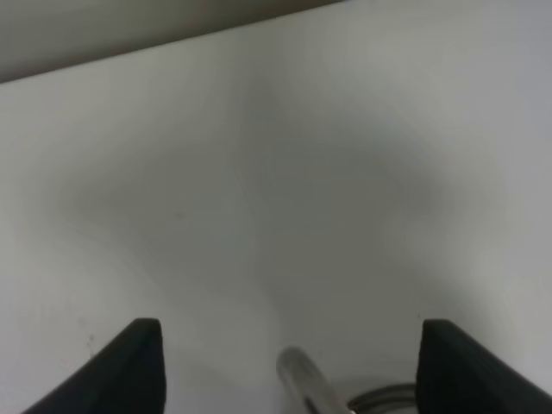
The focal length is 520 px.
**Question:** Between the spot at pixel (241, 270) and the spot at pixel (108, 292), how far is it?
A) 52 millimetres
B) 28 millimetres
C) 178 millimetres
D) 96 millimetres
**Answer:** A

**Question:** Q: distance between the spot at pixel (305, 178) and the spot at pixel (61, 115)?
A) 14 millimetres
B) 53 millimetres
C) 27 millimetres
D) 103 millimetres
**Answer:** D

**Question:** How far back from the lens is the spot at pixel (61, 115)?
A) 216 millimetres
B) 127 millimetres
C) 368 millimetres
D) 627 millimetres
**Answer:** A

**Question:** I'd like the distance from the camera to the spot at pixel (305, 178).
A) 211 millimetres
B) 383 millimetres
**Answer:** A

